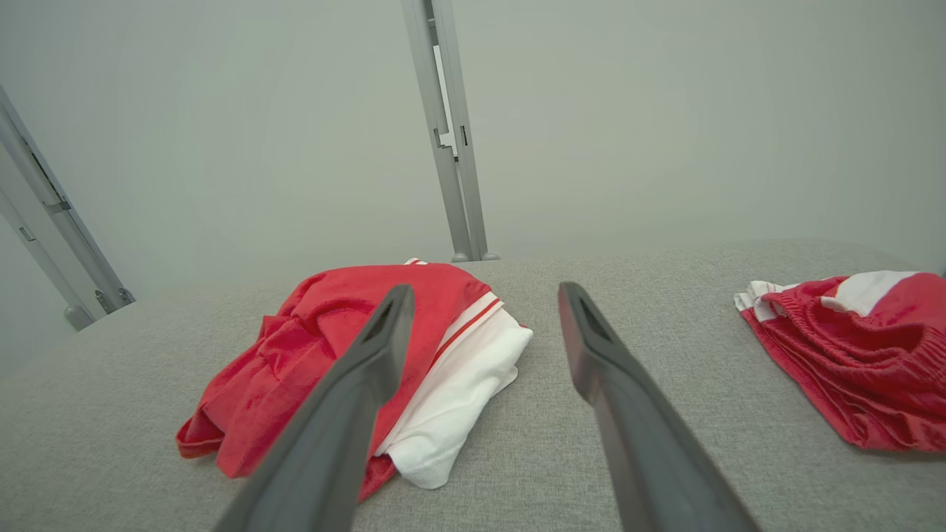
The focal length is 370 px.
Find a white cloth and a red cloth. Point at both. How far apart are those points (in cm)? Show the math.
White cloth: pixel (471, 374), depth ≈ 24.8 cm
Red cloth: pixel (254, 394), depth ≈ 22.1 cm
Offset across the image ≈ 13.3 cm
Depth offset = 24.8 − 22.1 = 2.7 cm
Distance = √(offset across the image² + depth offset²) = √(13.3² + 2.7²) = 13.6 cm
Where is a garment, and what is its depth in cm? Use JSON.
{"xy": [848, 329], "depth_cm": 23.2}
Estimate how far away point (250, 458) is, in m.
0.20
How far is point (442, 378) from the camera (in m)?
0.25
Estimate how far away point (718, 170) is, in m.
0.64
